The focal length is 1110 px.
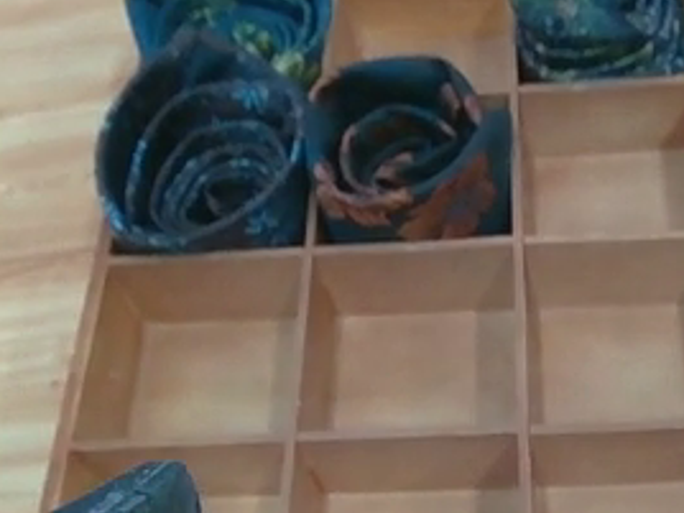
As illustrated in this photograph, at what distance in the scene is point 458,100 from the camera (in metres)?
0.47

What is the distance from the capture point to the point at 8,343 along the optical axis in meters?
0.51

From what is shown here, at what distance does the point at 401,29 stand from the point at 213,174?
0.450ft

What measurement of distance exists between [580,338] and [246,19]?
22.7 centimetres

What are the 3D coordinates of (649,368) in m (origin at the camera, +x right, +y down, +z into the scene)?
(0.126, 0.046, 0.438)

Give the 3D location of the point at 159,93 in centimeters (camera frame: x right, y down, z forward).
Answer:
(-7.4, -6.7, 48.9)

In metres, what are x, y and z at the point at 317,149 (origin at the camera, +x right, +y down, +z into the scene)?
(-0.008, -0.042, 0.454)

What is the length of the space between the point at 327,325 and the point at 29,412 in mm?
135

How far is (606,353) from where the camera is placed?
1.466 ft

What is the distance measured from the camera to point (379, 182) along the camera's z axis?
464 millimetres

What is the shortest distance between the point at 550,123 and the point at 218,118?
0.15 metres

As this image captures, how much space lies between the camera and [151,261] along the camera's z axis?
0.46 meters

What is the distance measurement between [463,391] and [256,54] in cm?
19.6

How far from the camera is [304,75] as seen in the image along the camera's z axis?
1.665 feet

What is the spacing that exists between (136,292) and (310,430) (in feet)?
0.34

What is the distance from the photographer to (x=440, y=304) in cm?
47.0

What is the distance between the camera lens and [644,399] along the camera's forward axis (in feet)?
1.41

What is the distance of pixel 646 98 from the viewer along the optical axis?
481 millimetres
